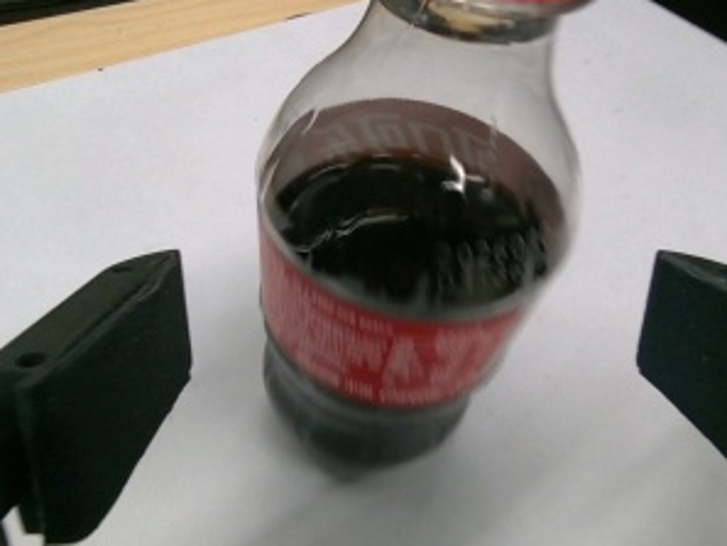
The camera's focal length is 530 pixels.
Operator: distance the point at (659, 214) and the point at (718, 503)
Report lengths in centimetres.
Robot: 13.9
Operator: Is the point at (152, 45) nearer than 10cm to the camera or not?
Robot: no
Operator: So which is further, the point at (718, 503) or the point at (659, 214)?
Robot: point at (659, 214)
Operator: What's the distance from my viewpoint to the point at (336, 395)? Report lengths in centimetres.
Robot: 13.9
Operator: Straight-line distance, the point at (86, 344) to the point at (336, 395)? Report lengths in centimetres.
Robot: 7.8
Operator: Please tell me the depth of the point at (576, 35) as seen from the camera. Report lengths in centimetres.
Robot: 36.0
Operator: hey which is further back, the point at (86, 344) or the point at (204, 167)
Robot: point at (204, 167)
